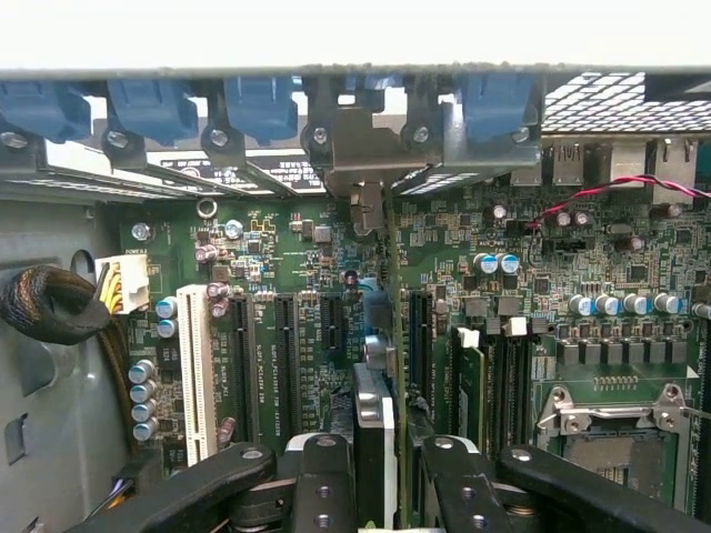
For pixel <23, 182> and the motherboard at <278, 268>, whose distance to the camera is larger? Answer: motherboard at <278, 268>
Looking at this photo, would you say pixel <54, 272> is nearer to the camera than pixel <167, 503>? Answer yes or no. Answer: No
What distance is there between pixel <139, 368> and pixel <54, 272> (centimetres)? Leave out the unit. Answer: 6.2
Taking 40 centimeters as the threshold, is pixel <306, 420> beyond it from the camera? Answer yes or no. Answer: No
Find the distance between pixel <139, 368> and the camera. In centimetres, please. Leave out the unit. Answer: 19.6
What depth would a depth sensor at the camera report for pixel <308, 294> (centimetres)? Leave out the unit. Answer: 20.2
